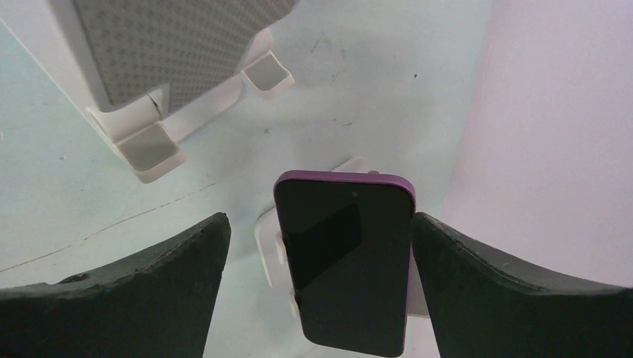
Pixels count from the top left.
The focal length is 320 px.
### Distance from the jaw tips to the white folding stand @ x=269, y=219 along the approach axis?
1.2in

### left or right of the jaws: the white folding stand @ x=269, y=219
left

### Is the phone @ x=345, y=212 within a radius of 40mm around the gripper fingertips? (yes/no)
yes

